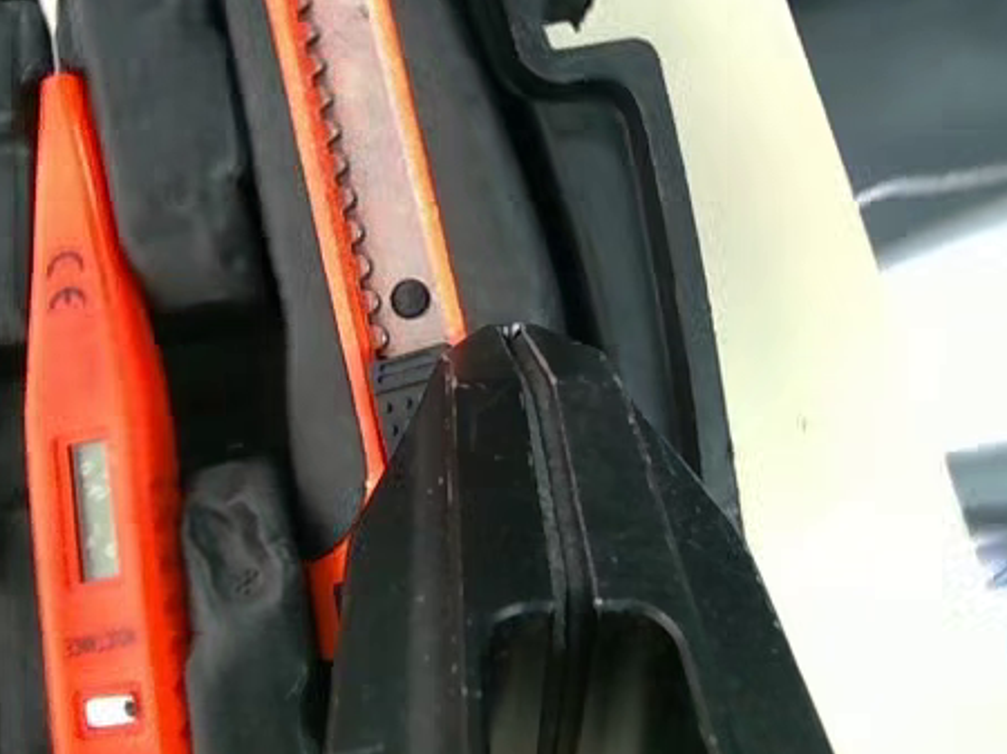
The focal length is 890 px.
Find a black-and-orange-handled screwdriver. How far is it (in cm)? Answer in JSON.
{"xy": [106, 500], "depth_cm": 10.7}
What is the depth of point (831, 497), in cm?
12.9
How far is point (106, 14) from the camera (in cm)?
11.9
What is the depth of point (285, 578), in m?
0.107
